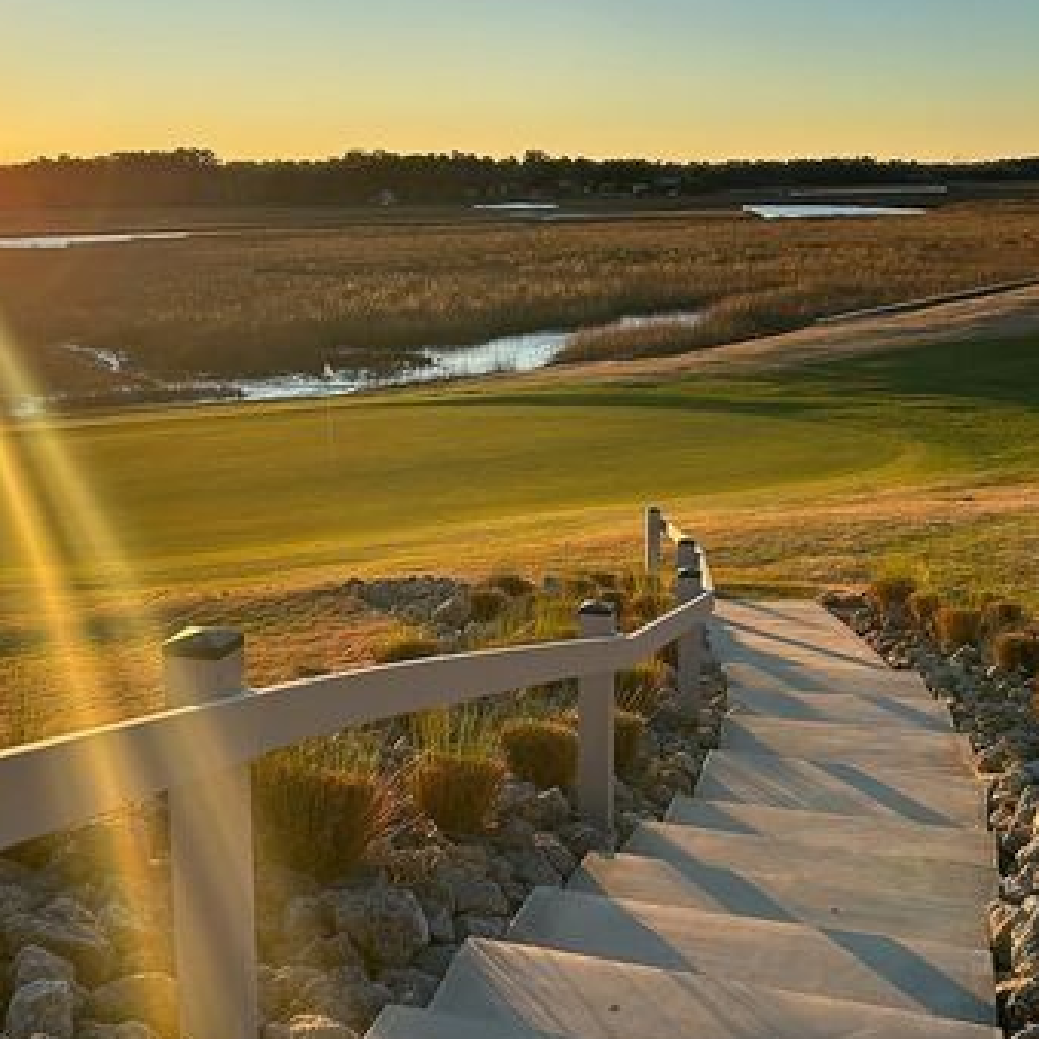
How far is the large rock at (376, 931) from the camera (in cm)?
455.1
